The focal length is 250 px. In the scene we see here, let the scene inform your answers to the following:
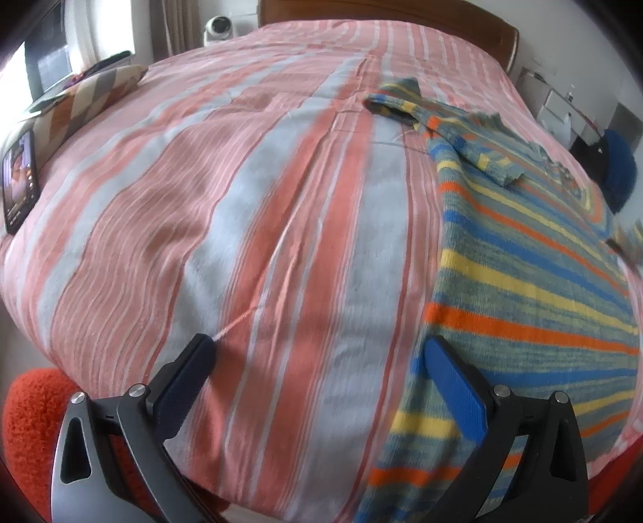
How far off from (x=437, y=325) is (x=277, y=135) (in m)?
0.157

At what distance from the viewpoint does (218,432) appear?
72mm

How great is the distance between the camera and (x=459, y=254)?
113mm

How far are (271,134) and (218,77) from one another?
0.812 ft

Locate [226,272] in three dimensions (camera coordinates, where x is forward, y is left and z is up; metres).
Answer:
(0.101, 0.040, -0.003)

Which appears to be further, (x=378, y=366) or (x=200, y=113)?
(x=200, y=113)

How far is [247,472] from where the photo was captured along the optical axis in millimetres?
65

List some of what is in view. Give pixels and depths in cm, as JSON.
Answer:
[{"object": "striped sweater", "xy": [522, 262], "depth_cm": 11.7}, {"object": "bed", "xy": [249, 193], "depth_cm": 12.5}]

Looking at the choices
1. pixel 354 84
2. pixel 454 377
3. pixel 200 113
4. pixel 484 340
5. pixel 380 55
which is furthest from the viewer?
pixel 380 55

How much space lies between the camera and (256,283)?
101 mm

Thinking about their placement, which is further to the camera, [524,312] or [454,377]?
[524,312]

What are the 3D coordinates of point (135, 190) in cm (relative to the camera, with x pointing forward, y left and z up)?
(12.0, 11.7, 4.8)

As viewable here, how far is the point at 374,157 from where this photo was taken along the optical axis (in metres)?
0.154

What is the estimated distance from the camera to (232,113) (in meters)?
0.182

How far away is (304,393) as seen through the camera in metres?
0.083

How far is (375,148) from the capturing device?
6.32 inches

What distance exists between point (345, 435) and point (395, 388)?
1.04 inches

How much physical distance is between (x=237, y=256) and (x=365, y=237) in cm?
5.9
